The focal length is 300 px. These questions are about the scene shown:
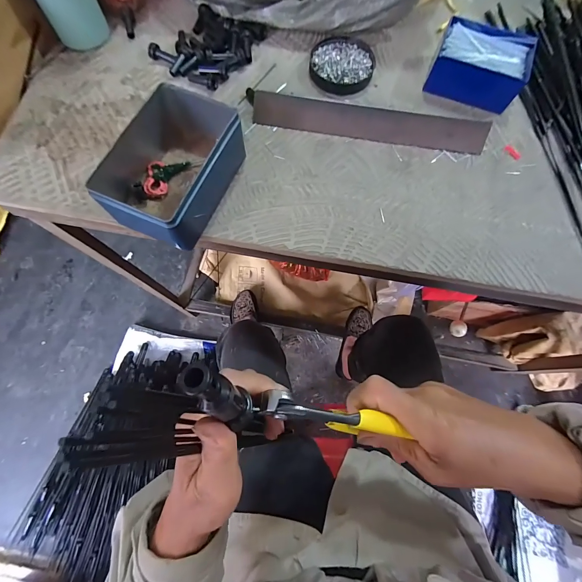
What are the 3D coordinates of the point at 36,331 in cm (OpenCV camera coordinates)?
(-96.0, 15.2, 113.7)

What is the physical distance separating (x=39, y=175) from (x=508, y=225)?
21.59 inches

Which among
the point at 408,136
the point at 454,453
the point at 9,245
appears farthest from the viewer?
the point at 9,245

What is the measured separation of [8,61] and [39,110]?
57mm

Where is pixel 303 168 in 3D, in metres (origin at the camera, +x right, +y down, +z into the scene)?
(0.015, -0.147, 0.363)

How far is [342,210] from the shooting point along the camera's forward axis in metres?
0.346

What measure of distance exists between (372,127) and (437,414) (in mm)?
336

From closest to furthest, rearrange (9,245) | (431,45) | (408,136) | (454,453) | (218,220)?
(454,453)
(218,220)
(408,136)
(431,45)
(9,245)

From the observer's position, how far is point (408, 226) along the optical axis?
1.124ft

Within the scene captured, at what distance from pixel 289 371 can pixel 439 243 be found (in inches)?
32.50

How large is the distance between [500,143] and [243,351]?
45.8 cm

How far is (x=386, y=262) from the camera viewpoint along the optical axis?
1.083ft

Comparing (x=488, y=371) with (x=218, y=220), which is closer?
(x=218, y=220)

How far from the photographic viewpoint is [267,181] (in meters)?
0.354

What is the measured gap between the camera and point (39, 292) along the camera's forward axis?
1195mm

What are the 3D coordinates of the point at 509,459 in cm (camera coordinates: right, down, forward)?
(13.7, 10.6, 18.9)

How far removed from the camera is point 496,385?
1.063 m

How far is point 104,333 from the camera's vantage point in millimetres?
1124

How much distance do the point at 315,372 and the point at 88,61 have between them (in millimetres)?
971

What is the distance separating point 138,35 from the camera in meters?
0.420

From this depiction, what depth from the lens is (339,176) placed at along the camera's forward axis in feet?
1.187

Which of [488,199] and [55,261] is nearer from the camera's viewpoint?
[488,199]

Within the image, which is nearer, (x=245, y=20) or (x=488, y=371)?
(x=245, y=20)
